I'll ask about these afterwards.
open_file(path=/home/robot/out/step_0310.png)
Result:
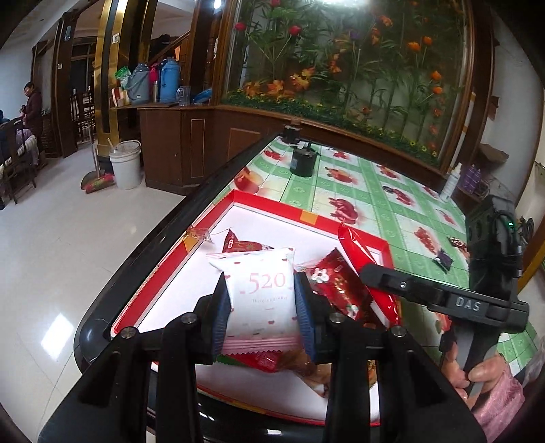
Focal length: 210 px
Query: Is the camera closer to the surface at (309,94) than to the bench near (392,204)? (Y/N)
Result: N
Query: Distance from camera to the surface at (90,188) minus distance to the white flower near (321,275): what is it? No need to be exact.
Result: Roughly 1263 millimetres
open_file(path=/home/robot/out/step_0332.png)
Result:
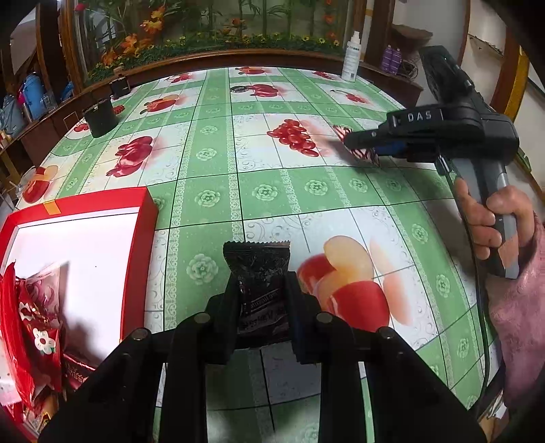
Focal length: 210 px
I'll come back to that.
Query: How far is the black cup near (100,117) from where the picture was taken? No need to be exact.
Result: Roughly 241 millimetres
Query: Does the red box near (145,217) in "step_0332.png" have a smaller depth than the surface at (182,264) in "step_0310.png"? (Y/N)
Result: Y
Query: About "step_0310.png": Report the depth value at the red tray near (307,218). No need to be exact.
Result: Roughly 308 millimetres
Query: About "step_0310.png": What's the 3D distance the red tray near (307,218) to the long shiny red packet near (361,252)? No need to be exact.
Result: Roughly 148 millimetres
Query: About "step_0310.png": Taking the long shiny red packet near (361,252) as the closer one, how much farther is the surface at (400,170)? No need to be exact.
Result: Roughly 1051 millimetres
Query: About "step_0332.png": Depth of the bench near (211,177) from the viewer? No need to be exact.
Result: Roughly 195 millimetres
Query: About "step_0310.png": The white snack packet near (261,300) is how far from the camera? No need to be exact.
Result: Roughly 104 millimetres
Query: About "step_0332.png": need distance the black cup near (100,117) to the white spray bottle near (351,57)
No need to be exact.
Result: Roughly 630 millimetres
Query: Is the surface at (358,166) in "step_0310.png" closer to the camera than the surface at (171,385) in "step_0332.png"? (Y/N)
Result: N
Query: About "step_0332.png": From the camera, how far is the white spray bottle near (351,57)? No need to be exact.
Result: Roughly 418 millimetres
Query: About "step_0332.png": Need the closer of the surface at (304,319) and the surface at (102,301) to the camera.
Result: The surface at (304,319)
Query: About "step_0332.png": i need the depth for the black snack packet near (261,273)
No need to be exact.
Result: Roughly 107 millimetres
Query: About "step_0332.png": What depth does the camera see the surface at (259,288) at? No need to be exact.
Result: Roughly 106 millimetres
